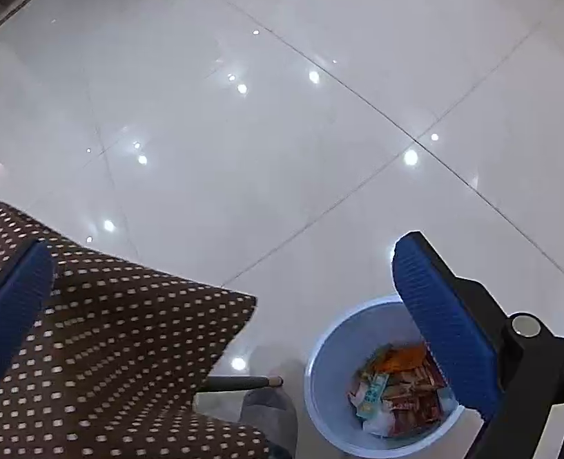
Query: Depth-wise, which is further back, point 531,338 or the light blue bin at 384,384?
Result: The light blue bin at 384,384
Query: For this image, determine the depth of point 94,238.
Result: Around 4.5 feet
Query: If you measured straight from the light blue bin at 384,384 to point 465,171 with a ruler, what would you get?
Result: Around 1.8 feet
